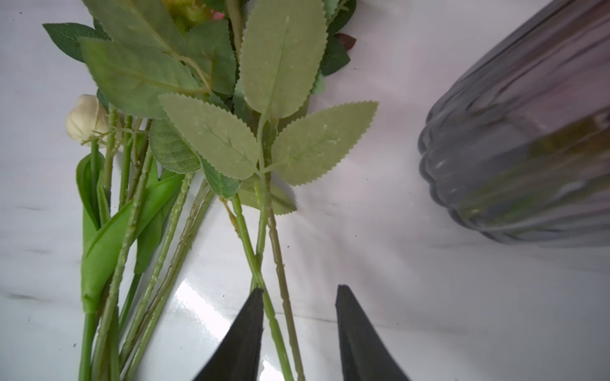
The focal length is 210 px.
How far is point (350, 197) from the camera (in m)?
0.158
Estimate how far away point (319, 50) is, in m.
0.109
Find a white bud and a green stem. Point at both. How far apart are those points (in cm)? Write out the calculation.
White bud: pixel (87, 118), depth ≈ 17.1 cm
Green stem: pixel (176, 209), depth ≈ 15.9 cm
Gap in the image plane ≈ 10.3 cm
Depth gap = 17.1 - 15.9 = 1.2 cm
Total distance = sqrt(gap in the image plane^2 + depth gap^2) = sqrt(10.3^2 + 1.2^2) = 10.4 cm
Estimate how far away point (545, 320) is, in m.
0.128
